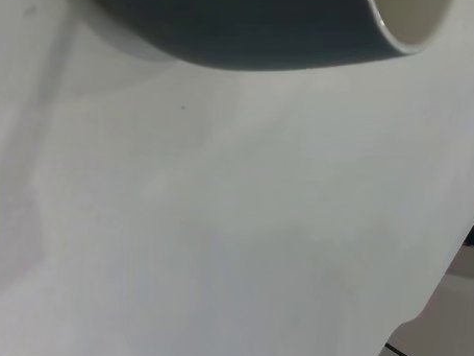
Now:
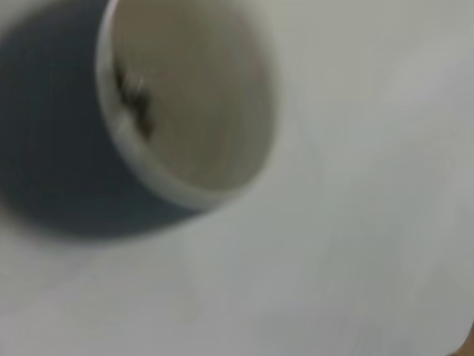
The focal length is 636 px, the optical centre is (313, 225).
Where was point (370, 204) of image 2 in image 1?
[391, 141]
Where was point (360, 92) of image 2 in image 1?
hidden
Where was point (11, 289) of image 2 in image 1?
[34, 81]
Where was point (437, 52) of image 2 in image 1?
out of view
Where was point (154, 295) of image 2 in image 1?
[182, 158]
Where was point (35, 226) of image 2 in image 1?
[85, 9]
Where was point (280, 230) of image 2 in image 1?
[315, 134]
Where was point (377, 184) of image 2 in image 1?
[402, 123]
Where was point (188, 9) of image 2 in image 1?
out of view
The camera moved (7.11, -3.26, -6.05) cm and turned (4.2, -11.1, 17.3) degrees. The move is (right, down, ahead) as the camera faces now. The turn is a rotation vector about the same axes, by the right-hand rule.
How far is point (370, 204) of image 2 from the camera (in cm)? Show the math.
Same point in image 1: (391, 141)
Lens distortion: small
Without the rotation = (391, 141) rotated by (-4.2, 11.1, -17.3) degrees = (495, 146)
Disparity in x = 495 - 370 = 125 px
Pixels from centre = 495 - 313 = 182 px
Depth = (focal length * move right - pixels from centre * move ahead) / disparity = (636 * 7.11 - 182 * (-6.05)) / 125 = (4521.96 - (-1101.1)) / 125 = 5623.06 / 125 = 45.0 cm
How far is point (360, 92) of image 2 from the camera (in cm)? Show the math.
Same point in image 1: hidden, so can't triangulate
Depth: about 45.8 cm
